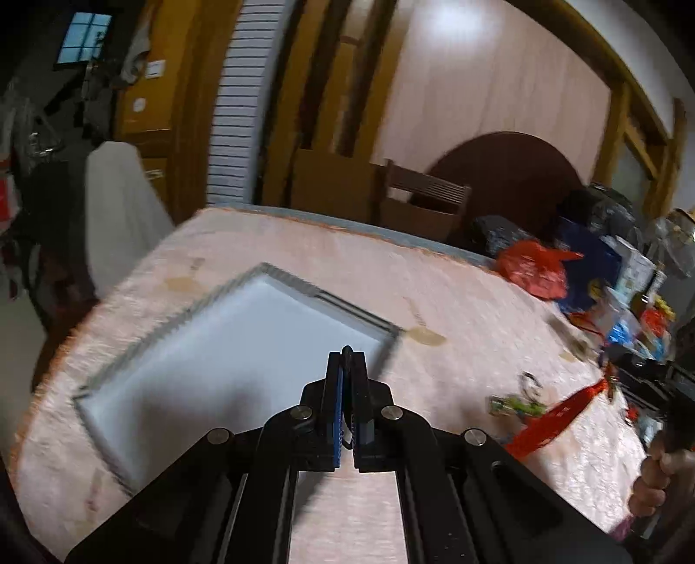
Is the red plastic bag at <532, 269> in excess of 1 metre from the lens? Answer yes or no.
no

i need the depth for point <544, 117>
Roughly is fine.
about 0.91 metres

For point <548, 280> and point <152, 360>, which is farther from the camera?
point <548, 280>

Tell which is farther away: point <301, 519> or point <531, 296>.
point <531, 296>

